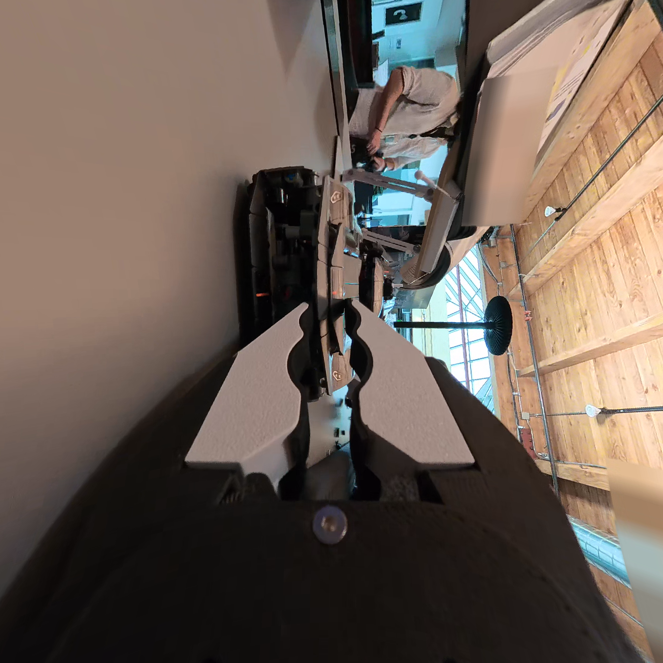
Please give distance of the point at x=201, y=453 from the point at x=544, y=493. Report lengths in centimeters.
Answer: 7.5 centimetres
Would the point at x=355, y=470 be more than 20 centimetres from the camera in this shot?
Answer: Yes
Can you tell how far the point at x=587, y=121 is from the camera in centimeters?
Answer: 311.3 centimetres
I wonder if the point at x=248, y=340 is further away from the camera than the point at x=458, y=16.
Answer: No
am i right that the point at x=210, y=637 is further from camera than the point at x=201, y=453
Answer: No
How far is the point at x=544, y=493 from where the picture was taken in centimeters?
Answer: 5.7 centimetres
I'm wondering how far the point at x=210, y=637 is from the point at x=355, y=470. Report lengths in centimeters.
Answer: 39.9 centimetres
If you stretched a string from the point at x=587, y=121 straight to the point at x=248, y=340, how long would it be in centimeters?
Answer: 477.9 centimetres
